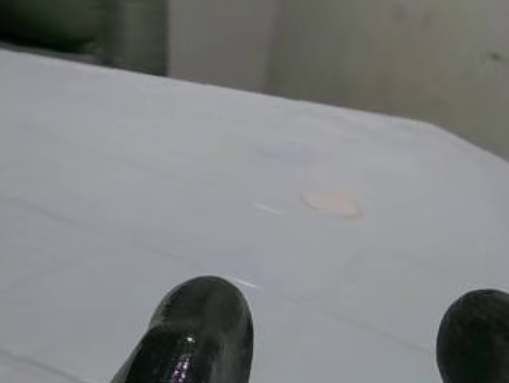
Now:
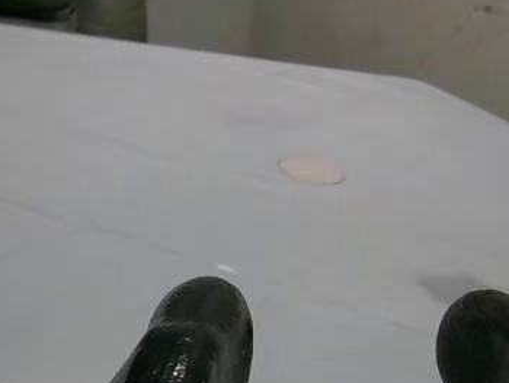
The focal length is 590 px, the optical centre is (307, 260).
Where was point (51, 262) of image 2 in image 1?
[99, 272]
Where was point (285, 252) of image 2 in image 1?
[306, 274]
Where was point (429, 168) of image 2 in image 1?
[438, 204]
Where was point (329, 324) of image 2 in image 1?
[346, 338]
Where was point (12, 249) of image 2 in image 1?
[64, 259]
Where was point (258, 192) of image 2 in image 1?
[280, 220]
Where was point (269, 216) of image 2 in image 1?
[291, 241]
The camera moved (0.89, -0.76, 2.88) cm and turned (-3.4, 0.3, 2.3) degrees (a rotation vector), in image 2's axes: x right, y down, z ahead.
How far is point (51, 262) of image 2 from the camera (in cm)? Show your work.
Same point in image 1: (99, 272)
Lens distortion: small
With the camera's turn undone = (99, 272) rotated by (3.4, -0.3, -2.3) degrees = (95, 245)
Shift in x = 95 - 51 = 44 px
Pixels from centre = 95 - 307 = -212 px
Depth = (focal length * move right - pixels from centre * move ahead) / shift = (590 * 0.89 - (-212) * 2.88) / 44 = (525.1 - (-610.56)) / 44 = 1135.66 / 44 = 25.8 cm
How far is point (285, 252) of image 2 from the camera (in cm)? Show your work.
Same point in image 1: (306, 274)
Lens distortion: small
With the camera's turn undone = (306, 274) rotated by (3.4, -0.3, -2.3) degrees = (303, 239)
Shift in x = 303 - 285 = 18 px
Pixels from centre = 303 - 307 = -4 px
Depth = (focal length * move right - pixels from centre * move ahead) / shift = (590 * 0.89 - (-4) * 2.88) / 18 = (525.1 - (-11.52)) / 18 = 536.62 / 18 = 29.8 cm
